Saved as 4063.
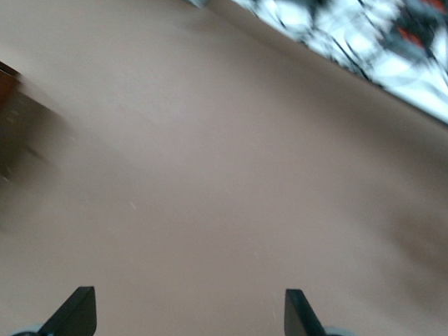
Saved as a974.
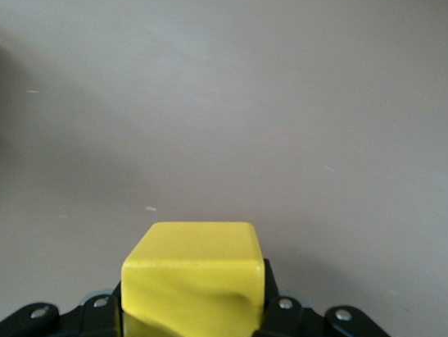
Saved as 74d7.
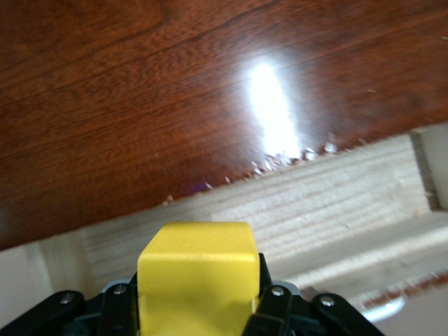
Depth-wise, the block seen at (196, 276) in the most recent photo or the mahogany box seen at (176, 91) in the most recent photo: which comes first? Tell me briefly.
The block, by the look of it.
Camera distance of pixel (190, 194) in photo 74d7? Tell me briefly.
About 144 millimetres.
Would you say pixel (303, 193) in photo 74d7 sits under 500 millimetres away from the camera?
Yes.
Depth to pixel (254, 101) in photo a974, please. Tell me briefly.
It's 323 millimetres away.
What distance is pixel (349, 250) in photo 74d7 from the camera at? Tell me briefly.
Roughly 212 millimetres.
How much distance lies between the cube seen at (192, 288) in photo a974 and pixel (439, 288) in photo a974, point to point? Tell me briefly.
314 millimetres or so.
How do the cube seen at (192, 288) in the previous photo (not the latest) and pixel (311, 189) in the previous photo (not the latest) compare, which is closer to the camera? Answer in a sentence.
It looks like the cube seen at (192, 288) in the previous photo (not the latest) is nearer.
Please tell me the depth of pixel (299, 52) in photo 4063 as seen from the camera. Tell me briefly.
658 millimetres, roughly.
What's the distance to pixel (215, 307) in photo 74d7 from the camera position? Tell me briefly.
It's roughly 112 millimetres from the lens.
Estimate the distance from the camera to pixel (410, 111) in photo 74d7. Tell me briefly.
The camera is 149 millimetres from pixel (410, 111) in photo 74d7.
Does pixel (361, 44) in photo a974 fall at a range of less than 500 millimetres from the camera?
Yes.
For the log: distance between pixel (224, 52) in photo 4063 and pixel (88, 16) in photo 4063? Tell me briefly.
About 298 millimetres apart.
